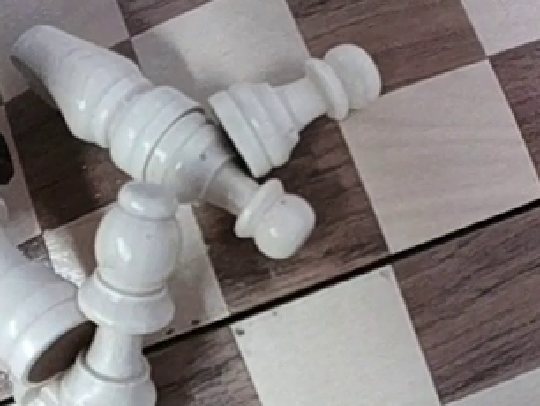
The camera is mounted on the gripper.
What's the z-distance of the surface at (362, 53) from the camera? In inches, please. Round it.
I'd estimate 4 inches.
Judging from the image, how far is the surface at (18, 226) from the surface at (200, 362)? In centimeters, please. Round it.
5 centimeters
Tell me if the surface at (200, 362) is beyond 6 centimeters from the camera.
Yep.
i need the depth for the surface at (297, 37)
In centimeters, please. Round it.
I'd say 11 centimeters.
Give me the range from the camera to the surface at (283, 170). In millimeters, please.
Roughly 109 millimeters from the viewpoint.
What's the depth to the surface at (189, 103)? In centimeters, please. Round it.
Maybe 10 centimeters.
